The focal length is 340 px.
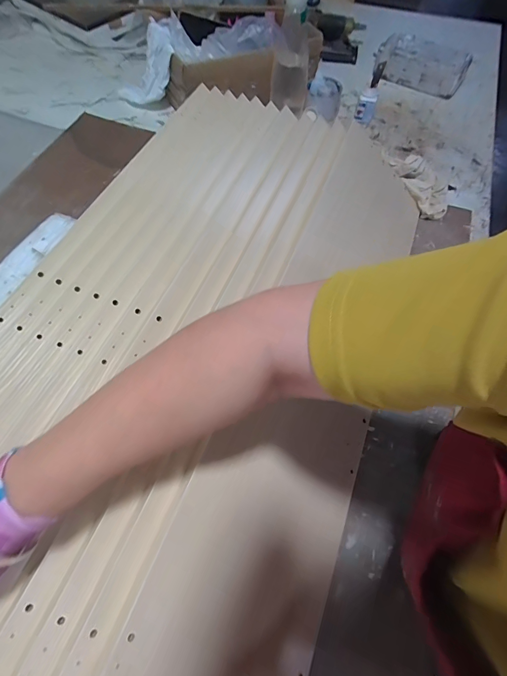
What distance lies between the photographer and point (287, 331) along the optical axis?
0.202 m

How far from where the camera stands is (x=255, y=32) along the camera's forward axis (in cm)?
68.3

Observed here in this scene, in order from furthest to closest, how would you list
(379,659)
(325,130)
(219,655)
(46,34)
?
(46,34) → (325,130) → (379,659) → (219,655)

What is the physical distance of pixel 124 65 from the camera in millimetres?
876

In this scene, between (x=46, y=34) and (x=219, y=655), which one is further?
(x=46, y=34)

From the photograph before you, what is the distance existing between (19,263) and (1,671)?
389 millimetres

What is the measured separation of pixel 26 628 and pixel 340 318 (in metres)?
0.309

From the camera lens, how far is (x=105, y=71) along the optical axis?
87.0 cm

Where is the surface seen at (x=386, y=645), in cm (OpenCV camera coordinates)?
(13.1, 30.2, 33.6)

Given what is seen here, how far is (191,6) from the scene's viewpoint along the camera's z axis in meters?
0.774

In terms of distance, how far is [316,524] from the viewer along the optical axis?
348 millimetres

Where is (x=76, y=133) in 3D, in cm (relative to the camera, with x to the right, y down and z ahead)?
(-38.2, -44.2, 73.6)

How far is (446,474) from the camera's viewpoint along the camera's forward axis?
10.13 inches

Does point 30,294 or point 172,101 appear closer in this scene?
point 30,294

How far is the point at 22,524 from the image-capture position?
210 millimetres

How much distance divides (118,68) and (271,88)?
44.3 cm

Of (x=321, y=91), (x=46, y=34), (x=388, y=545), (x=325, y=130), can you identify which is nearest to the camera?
(x=388, y=545)

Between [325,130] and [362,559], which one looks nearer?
[362,559]

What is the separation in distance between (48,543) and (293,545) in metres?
0.212

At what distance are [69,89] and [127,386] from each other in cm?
94.9

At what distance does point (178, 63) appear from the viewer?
67.8 cm

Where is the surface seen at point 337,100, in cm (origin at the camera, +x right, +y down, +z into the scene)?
(19.4, -54.7, 78.6)

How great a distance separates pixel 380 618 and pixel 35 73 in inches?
49.76
